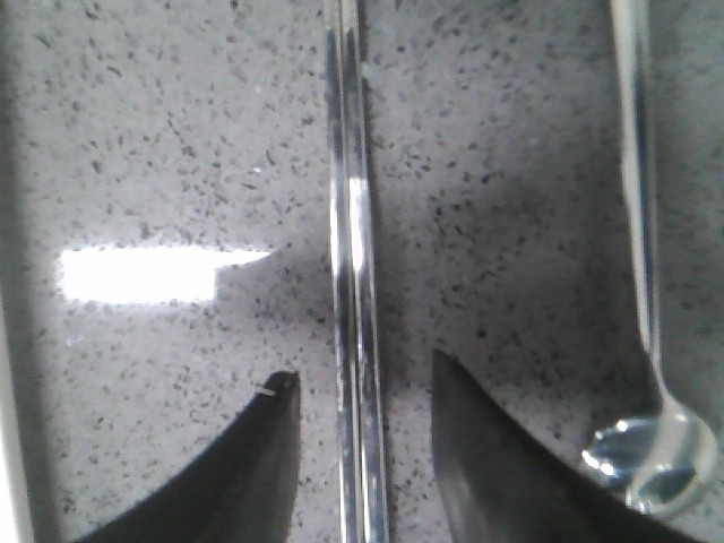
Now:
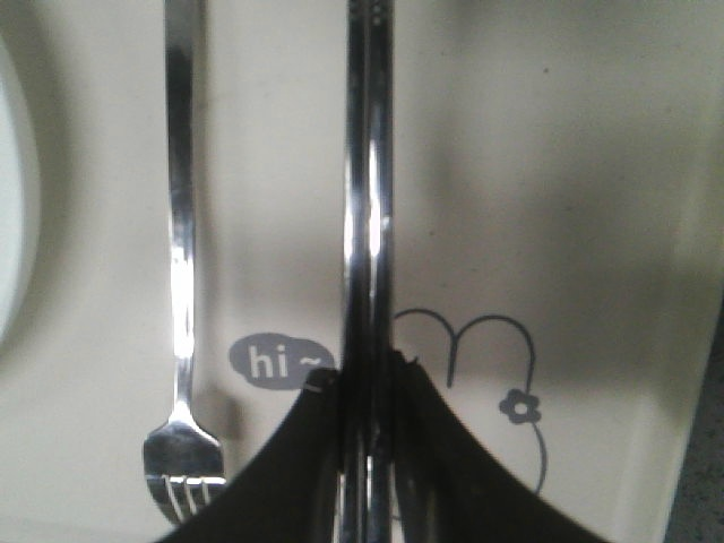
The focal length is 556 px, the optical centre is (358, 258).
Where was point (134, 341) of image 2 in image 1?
out of view
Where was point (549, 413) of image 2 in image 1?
out of view
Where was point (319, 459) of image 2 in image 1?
on the gripper
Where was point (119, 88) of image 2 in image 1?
out of view
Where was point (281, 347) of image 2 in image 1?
out of view
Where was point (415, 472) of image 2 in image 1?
on the gripper
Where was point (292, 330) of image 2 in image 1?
out of view
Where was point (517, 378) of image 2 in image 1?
out of view
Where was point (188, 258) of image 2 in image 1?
out of view
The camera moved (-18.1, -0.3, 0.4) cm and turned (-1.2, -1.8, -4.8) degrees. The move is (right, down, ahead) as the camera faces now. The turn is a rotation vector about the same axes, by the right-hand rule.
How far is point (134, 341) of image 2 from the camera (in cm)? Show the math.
Same point in image 1: out of view, so can't triangulate
Estimated depth ≈ 16.9 cm
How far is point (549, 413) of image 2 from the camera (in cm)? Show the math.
Same point in image 1: out of view, so can't triangulate
Estimated depth ≈ 16.5 cm
